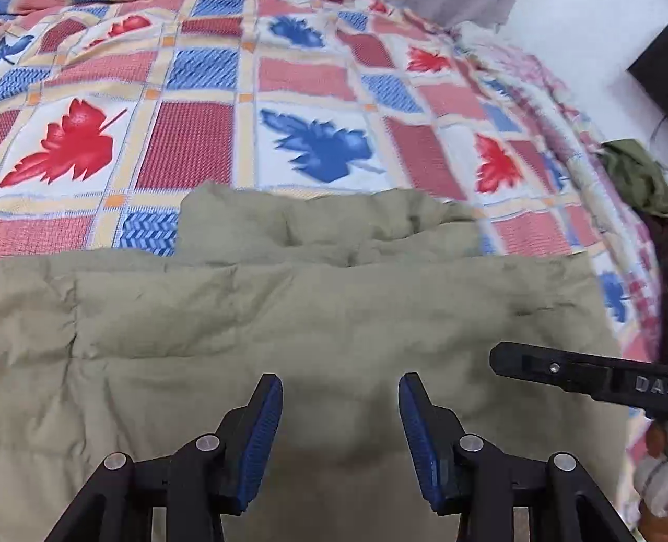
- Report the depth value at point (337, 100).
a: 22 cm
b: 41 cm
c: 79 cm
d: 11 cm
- b
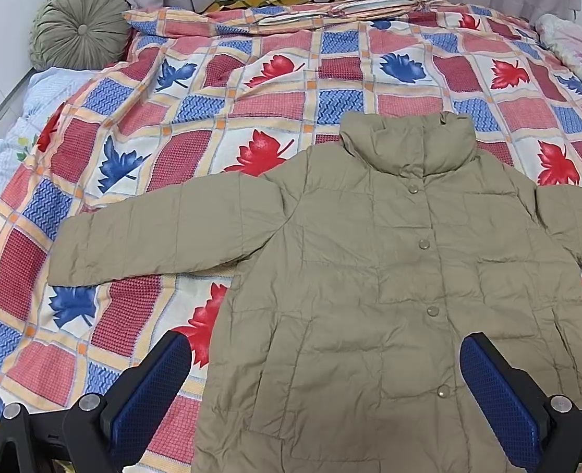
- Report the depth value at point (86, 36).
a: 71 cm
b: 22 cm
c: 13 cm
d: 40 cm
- a
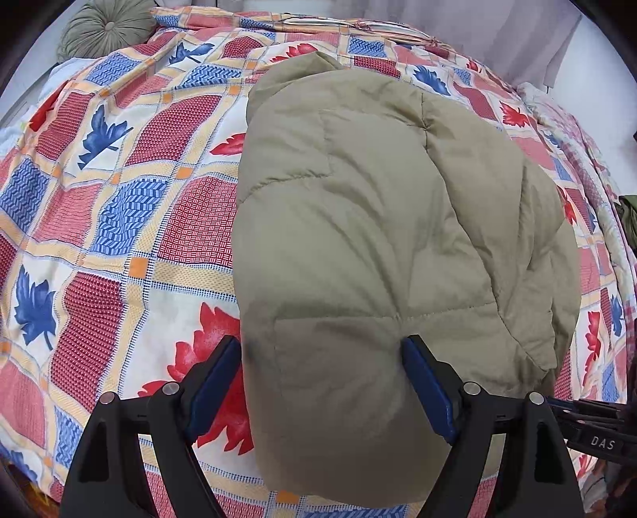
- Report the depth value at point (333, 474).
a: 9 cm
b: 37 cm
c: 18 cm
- a
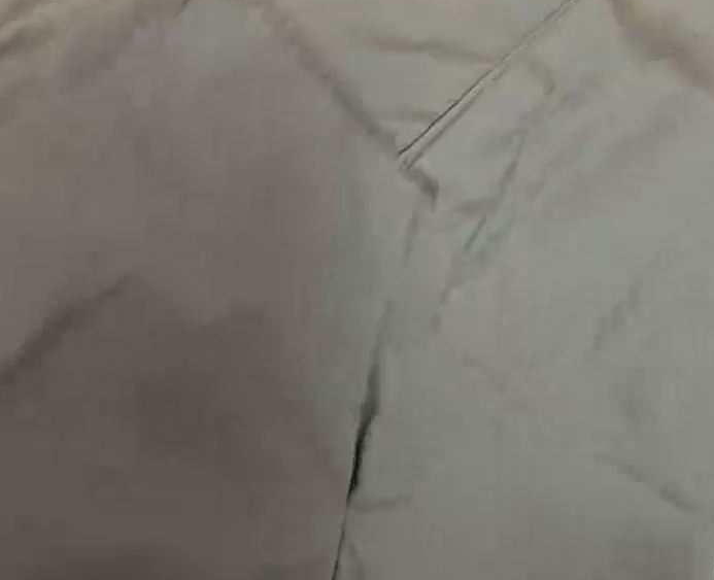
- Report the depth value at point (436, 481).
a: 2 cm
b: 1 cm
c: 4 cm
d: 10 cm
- d
